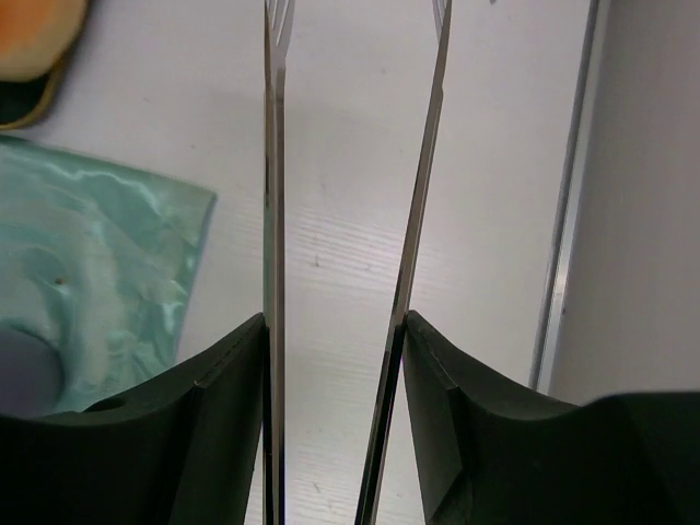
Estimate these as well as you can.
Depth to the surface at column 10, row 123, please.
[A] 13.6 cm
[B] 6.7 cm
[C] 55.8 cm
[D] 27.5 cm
D
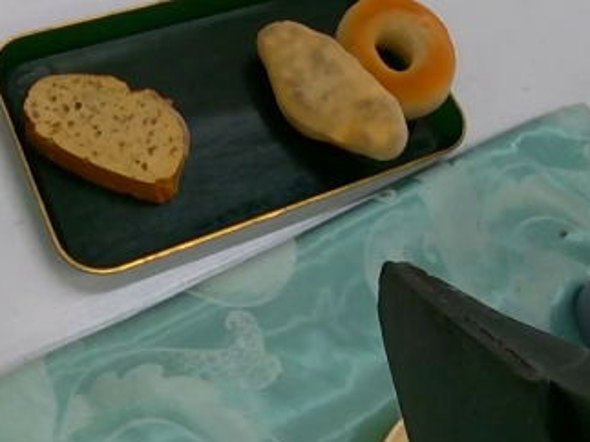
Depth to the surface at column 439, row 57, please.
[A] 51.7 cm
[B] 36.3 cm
A
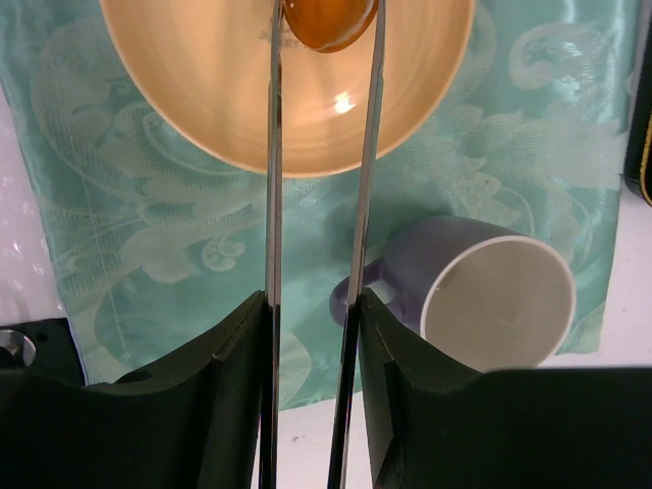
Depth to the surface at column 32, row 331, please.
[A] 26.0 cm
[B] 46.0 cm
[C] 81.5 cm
A
